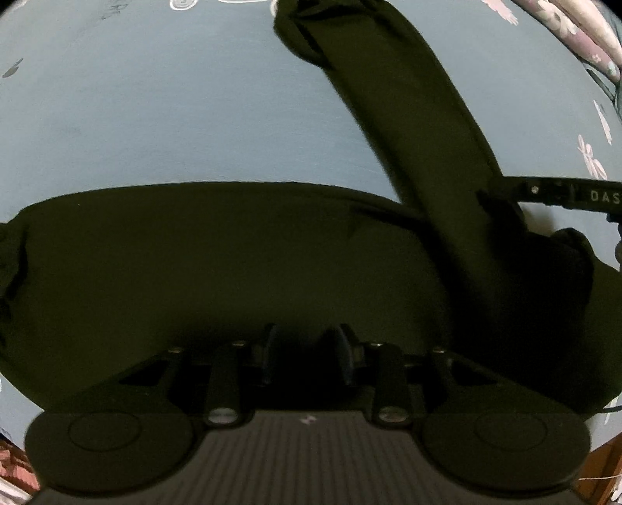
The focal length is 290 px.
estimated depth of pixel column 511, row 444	1.7 inches
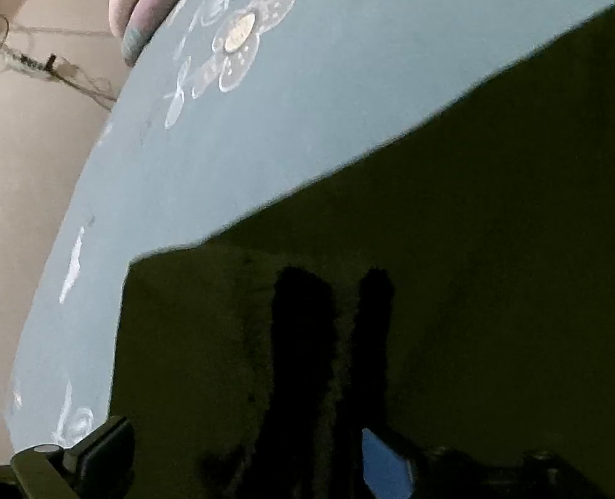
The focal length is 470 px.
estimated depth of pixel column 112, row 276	17.9 inches
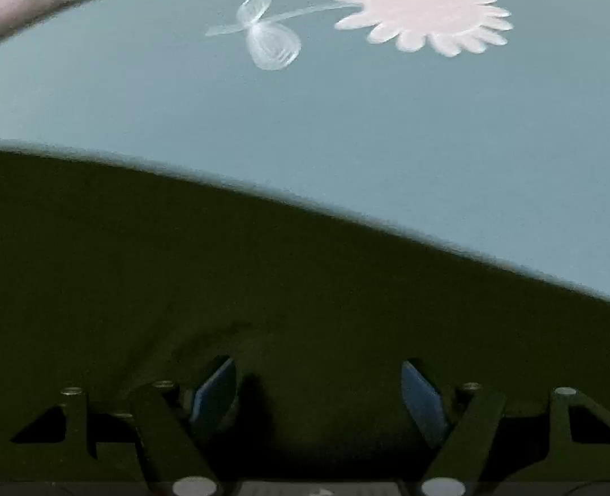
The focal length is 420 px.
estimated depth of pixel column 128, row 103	11.2 inches
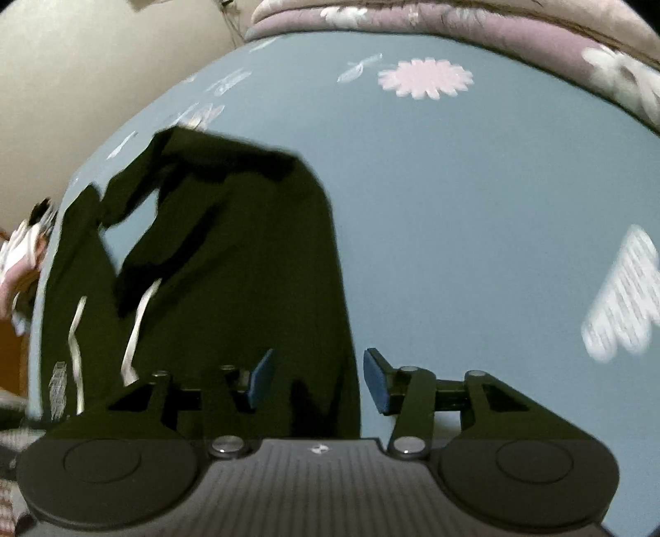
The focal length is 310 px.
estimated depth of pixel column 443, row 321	7.3 inches
